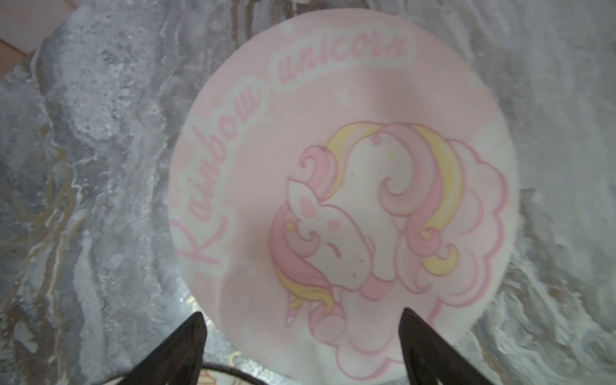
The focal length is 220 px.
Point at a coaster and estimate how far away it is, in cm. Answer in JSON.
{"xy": [343, 182], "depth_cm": 11.0}
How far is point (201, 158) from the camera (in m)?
0.11
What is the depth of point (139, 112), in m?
0.11
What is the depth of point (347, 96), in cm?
11.2
